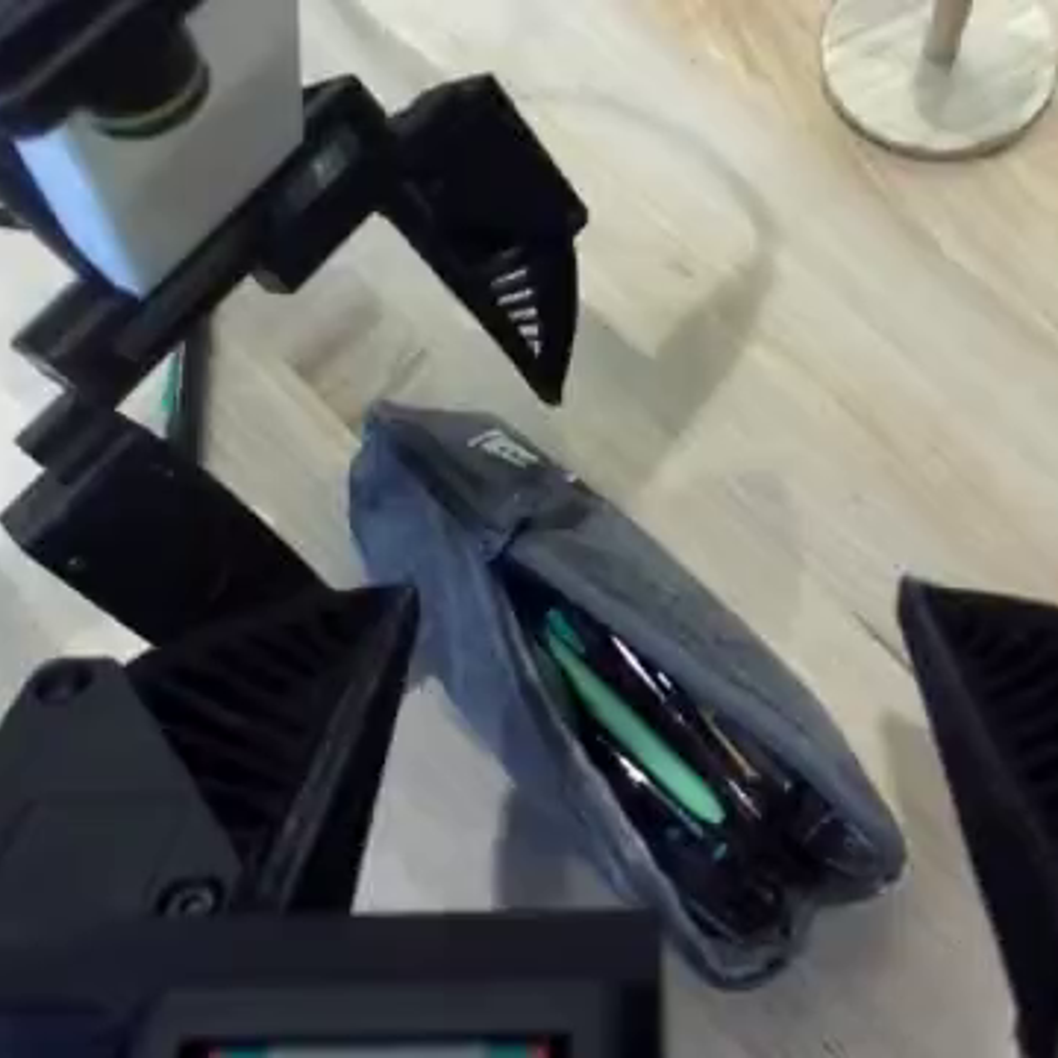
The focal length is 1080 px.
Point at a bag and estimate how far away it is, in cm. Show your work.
Pixel: (477, 524)
Edge pixels: (365, 432), (821, 903)
Span in the image = √((821 − 365)² + (903 − 432)²) = 656 px
Actual span ≈ 21.8 cm
Depth = focal length × actual span ÷ span in the image = 1080 × 21.8 ÷ 656 = 35.9 cm
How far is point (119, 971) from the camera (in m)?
0.098
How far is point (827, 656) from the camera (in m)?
0.400
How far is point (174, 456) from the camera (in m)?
0.271
